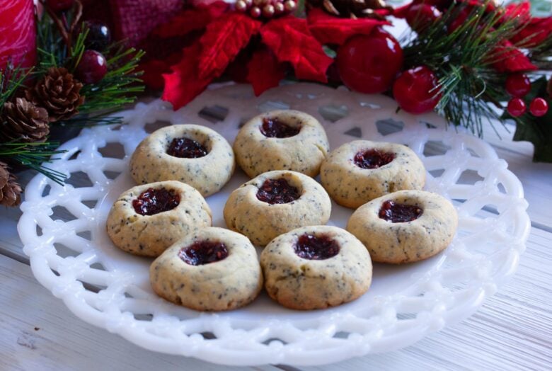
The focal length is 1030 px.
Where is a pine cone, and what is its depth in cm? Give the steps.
Location: (57, 94)
Endpoints: (37, 82), (78, 107)
Size in the image = sqrt((78 - 37)**2 + (107 - 82)**2) = 48 px
Actual size ~ 2.8 cm
Depth = focal length * actual size / size in the image = 1030 * 2.8 / 48 = 60.1 cm
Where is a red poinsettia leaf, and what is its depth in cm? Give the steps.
Location: (338, 27)
Endpoints: (308, 26), (390, 23)
Size in the image = sqrt((390 - 308)**2 + (26 - 23)**2) = 82 px
Actual size ~ 5.2 cm
Depth = focal length * actual size / size in the image = 1030 * 5.2 / 82 = 65.3 cm
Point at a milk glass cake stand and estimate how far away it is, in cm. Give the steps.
Location: (262, 321)
Endpoints: (21, 239), (527, 232)
Size in the image = sqrt((527 - 21)**2 + (239 - 232)**2) = 506 px
Actual size ~ 27.6 cm
Depth = focal length * actual size / size in the image = 1030 * 27.6 / 506 = 56.2 cm
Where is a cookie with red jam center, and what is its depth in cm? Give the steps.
Location: (209, 271)
Endpoints: (149, 274), (260, 268)
Size in the image = sqrt((260 - 149)**2 + (274 - 268)**2) = 111 px
Actual size ~ 5.7 cm
Depth = focal length * actual size / size in the image = 1030 * 5.7 / 111 = 52.9 cm
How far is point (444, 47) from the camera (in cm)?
64.9
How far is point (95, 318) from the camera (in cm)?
50.7
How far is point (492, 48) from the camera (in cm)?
63.4
